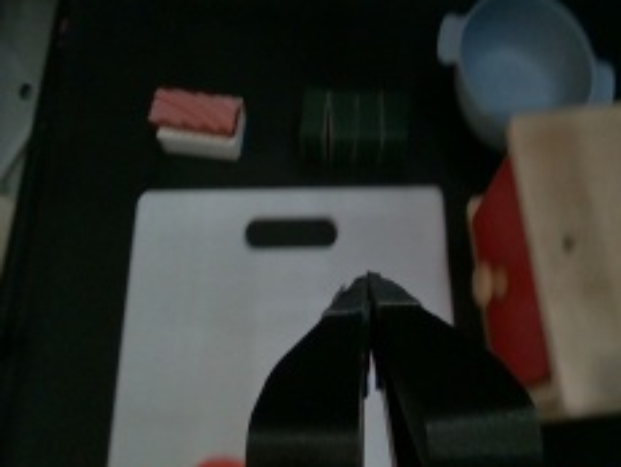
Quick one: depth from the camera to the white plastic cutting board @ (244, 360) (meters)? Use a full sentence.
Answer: Measured from the camera, the white plastic cutting board @ (244, 360) is 0.336 meters away.
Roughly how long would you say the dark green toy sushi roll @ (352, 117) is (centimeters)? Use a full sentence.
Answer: Tip to tip, the dark green toy sushi roll @ (352, 117) measures about 9.3 centimeters.
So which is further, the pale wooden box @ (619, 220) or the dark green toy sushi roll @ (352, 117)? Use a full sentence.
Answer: Between the pale wooden box @ (619, 220) and the dark green toy sushi roll @ (352, 117), the more distant from the lens is the dark green toy sushi roll.
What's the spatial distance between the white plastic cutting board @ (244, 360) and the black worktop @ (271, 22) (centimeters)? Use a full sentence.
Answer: The distance separating the white plastic cutting board @ (244, 360) and the black worktop @ (271, 22) is roughly 25.5 centimeters.
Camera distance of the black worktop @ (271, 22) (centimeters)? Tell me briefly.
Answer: The black worktop @ (271, 22) is at a depth of 42.8 centimeters.
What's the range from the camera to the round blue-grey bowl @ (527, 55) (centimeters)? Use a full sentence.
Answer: From where the picture was taken, the round blue-grey bowl @ (527, 55) is about 40.8 centimeters away.
